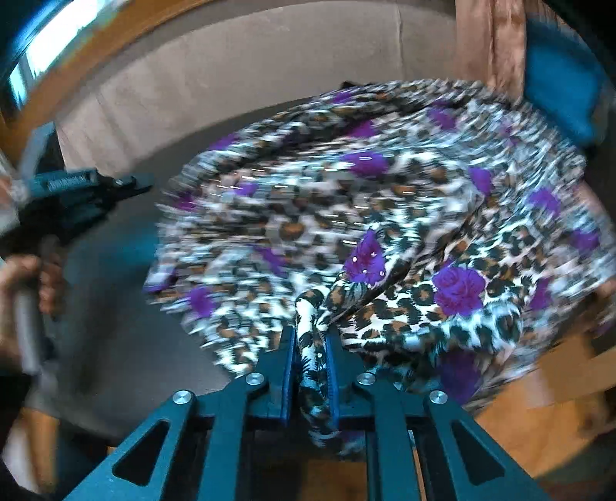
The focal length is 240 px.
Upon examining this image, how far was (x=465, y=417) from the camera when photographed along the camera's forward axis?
0.047 metres

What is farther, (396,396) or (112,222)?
(112,222)

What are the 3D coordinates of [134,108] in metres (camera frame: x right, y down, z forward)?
(-0.591, -0.537, 0.522)

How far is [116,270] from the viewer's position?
0.264m

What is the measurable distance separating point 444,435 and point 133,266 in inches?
13.53

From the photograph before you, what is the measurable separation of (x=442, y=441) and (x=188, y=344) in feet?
0.633

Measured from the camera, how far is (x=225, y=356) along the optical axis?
15.9 centimetres

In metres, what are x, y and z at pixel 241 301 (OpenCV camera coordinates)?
(-0.051, 0.029, 0.181)

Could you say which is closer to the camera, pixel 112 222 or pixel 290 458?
pixel 290 458

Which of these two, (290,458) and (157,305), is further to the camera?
(157,305)

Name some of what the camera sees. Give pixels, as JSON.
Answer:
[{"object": "leopard cloth", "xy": [385, 216]}]

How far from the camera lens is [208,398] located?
0.213 feet

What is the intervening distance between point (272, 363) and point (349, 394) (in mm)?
32

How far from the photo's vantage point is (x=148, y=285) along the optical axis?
22.6cm

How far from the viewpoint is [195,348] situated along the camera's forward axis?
0.173 meters

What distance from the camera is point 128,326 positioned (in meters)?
0.202

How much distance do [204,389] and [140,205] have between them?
14.57 inches

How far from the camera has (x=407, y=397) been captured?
64mm
